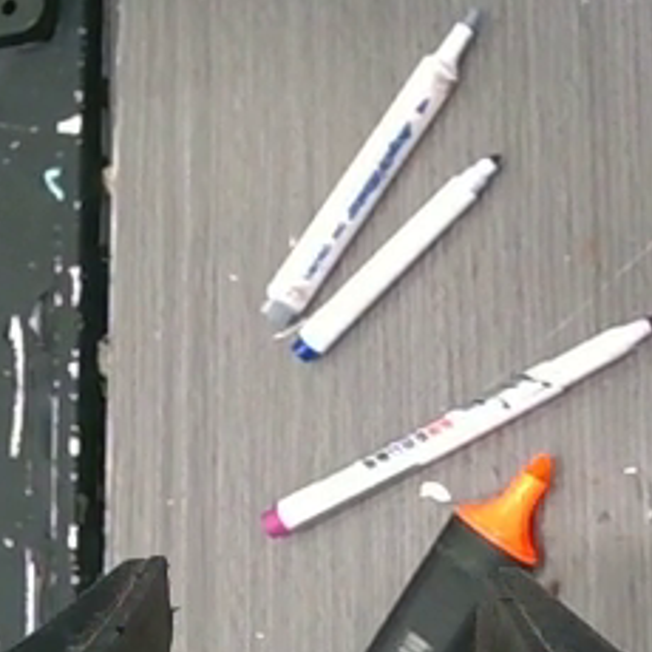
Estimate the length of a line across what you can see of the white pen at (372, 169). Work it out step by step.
Real size: about 11.2 cm
Edges: (270, 321), (478, 14)
Size in the image = sqrt((478 - 270)^2 + (321 - 14)^2) = 371 px
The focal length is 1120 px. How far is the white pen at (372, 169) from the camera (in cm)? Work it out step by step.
Depth = focal length * real size / size in the image = 1120 * 11.2 / 371 = 33.8 cm
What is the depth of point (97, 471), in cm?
38.4
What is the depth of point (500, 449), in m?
0.326
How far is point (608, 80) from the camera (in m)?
0.322
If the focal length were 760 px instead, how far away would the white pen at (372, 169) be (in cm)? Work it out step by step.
Depth = focal length * real size / size in the image = 760 * 11.2 / 371 = 22.9 cm
